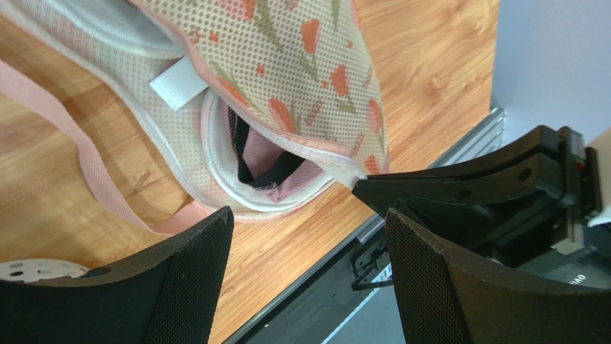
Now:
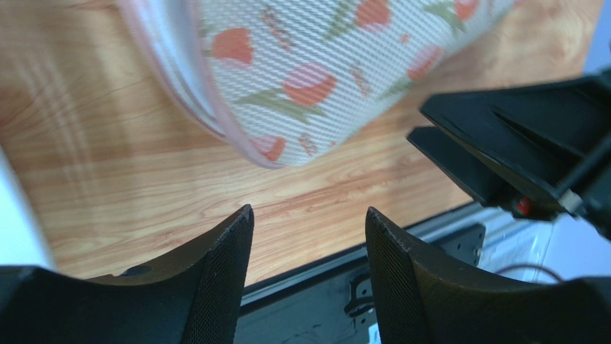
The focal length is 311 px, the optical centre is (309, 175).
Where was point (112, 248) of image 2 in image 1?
hidden
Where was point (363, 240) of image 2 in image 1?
[350, 231]
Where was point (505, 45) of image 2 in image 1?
[425, 52]
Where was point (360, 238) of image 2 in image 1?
[348, 231]
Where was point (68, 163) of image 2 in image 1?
hidden
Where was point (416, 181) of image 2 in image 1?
hidden
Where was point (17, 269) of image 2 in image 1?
on the gripper
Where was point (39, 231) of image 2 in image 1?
hidden
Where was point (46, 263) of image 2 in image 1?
hidden
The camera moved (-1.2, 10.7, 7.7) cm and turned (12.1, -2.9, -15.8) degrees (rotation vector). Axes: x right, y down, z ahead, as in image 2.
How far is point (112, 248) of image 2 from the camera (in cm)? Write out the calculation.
Match in image 1: hidden, so can't triangulate
Depth by eye ≈ 19.0 cm
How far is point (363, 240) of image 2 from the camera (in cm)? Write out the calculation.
Match in image 1: (350, 231)
Lens distortion: small
Corrected for the turn = (350, 231) rotated by (-12.1, 2.9, 15.8) degrees = (342, 315)
Parallax in y = 315 - 240 = 75 px
Pixels from centre = 315 - 175 = 140 px
Depth = (focal length · move down - pixels from centre · move ahead) / parallax = (311 · 10.7 - 140 · 7.7) / 75 = (3327.7 - 1078) / 75 = 2249.7 / 75 = 30.0 cm
